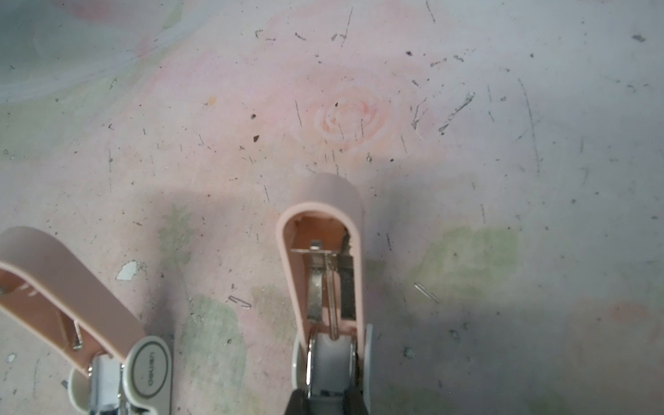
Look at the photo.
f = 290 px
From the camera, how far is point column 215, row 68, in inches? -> 7.8 inches.
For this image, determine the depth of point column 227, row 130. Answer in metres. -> 0.176 metres.
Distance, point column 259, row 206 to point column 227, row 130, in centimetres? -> 5.4 centimetres.
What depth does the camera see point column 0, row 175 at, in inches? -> 7.7 inches.
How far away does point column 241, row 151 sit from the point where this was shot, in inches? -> 6.6 inches.
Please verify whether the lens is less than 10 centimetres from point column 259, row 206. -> No.
